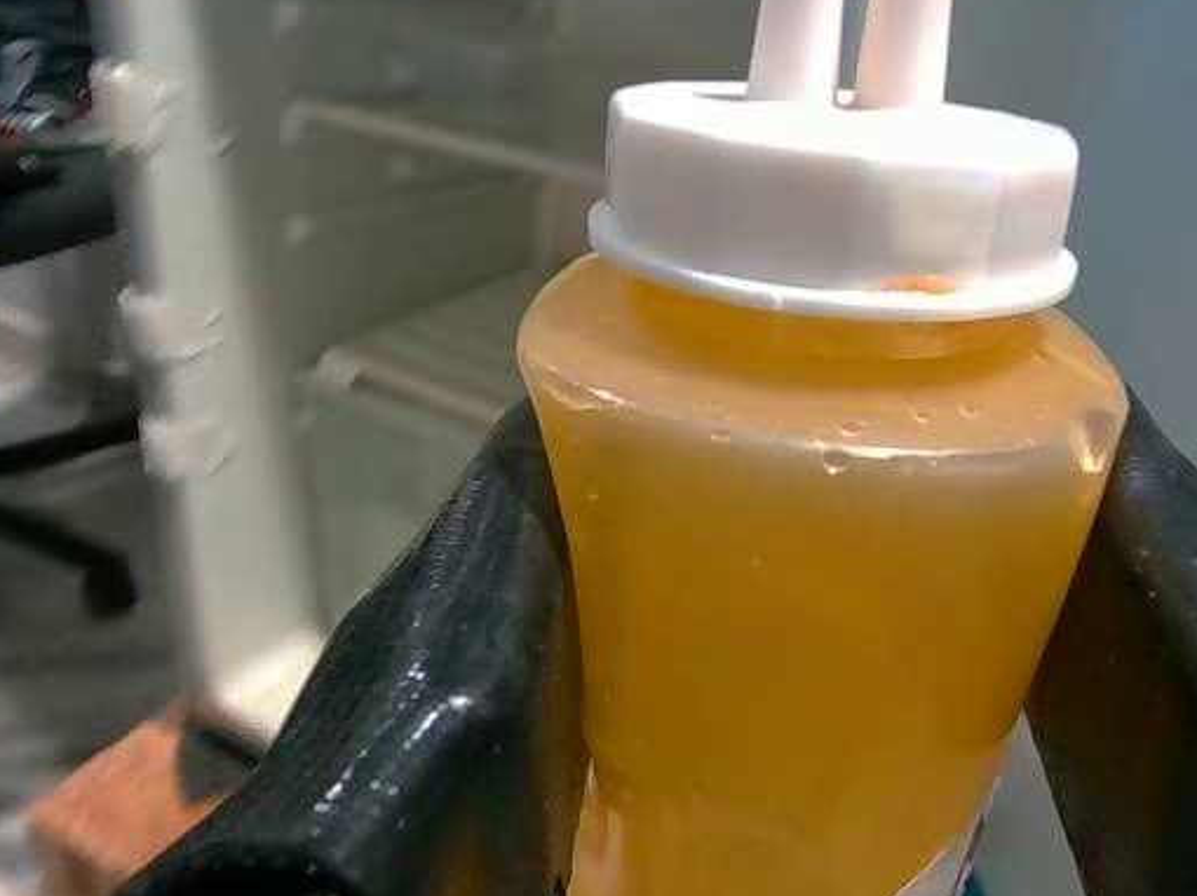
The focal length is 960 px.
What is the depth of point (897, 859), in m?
0.078
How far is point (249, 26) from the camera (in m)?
0.523
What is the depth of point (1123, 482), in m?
0.069
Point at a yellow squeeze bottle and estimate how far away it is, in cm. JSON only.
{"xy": [832, 430], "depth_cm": 5.9}
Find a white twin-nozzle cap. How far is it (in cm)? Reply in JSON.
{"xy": [785, 193], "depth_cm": 5.9}
